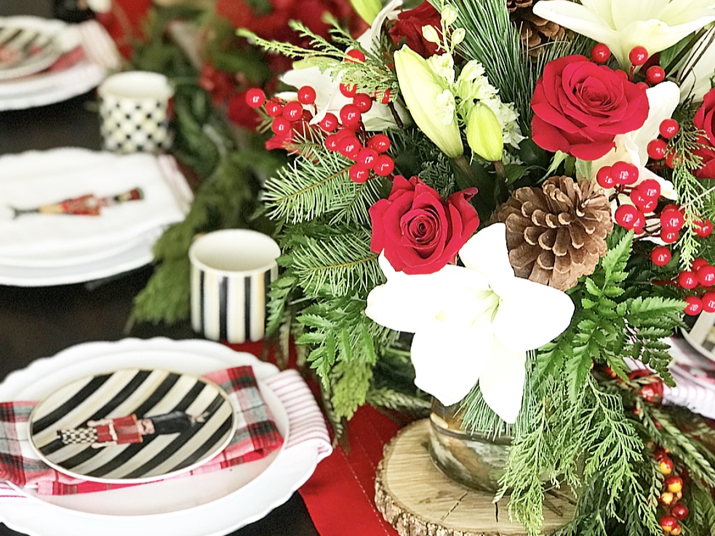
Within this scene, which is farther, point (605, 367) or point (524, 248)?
point (605, 367)

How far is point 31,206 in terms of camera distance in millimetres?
1087

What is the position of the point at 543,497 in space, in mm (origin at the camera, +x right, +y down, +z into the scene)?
(133, 164, 679)

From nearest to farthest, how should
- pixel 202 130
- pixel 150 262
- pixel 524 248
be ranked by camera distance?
1. pixel 524 248
2. pixel 150 262
3. pixel 202 130

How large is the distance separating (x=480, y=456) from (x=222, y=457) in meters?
0.21

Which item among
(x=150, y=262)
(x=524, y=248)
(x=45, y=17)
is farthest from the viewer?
(x=45, y=17)

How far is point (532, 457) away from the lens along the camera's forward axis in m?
0.64

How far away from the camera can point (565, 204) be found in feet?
1.76

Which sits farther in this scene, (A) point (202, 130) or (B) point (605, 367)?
(A) point (202, 130)

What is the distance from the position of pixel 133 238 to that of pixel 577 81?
644 mm

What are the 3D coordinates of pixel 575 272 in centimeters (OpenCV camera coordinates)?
(12, 0, 54)

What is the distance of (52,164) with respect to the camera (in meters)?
1.17

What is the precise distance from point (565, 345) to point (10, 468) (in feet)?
1.42

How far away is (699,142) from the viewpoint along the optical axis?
22.2 inches

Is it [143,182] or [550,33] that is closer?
[550,33]

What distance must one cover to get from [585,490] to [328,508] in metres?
0.20

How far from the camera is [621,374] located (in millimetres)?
587

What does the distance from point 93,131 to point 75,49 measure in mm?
200

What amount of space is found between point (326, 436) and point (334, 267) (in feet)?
0.67

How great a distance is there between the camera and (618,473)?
640 millimetres

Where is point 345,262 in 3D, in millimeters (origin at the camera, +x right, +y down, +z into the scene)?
(-8, -3, 640)

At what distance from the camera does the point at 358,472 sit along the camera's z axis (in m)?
0.79

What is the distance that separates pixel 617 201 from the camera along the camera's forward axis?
0.58m
